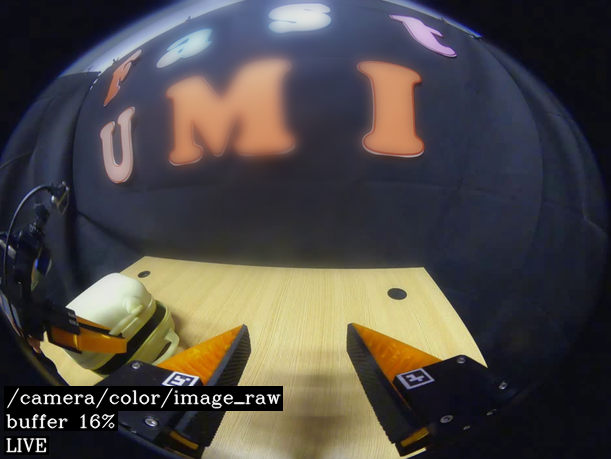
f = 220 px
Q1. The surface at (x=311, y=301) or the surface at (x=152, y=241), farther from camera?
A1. The surface at (x=152, y=241)

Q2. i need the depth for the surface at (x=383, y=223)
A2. 50.9 centimetres

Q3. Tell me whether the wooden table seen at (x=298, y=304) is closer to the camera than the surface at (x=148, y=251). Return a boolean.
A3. True

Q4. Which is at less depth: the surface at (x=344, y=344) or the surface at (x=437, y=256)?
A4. The surface at (x=344, y=344)

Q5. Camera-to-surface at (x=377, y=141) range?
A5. 40.7 centimetres

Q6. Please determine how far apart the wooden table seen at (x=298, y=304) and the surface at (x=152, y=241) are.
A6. 58.1 centimetres

